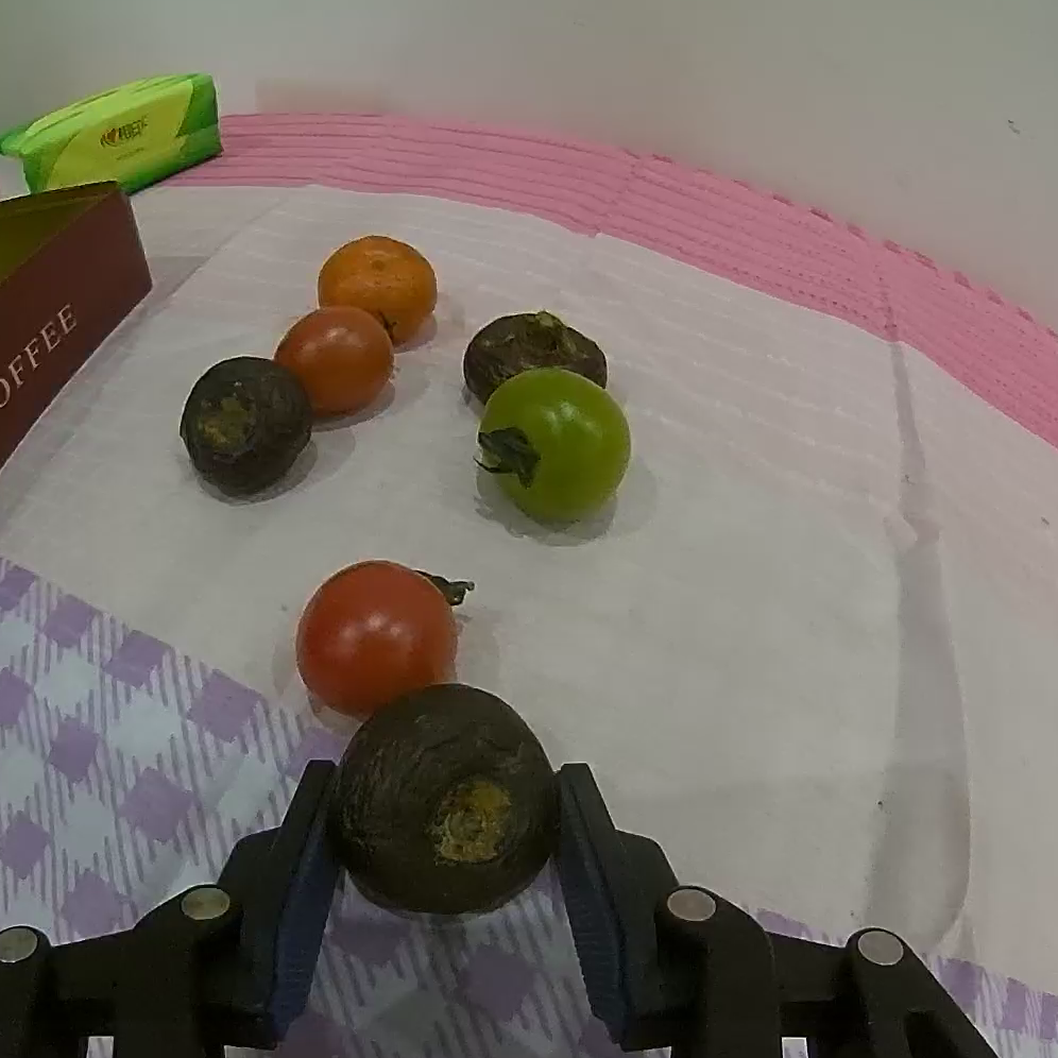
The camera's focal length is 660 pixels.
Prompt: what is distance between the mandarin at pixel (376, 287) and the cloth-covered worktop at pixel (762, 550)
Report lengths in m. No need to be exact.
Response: ~0.14 metres

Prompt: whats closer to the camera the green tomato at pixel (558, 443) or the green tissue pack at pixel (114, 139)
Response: the green tomato

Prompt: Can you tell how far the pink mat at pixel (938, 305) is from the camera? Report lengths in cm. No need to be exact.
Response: ~25 centimetres

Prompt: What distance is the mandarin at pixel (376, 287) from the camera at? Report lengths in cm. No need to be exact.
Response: ~19 centimetres

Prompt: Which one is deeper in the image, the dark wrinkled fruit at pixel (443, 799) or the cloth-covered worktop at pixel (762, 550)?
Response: the cloth-covered worktop

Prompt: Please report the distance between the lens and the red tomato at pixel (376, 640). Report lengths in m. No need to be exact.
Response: ~0.12 metres

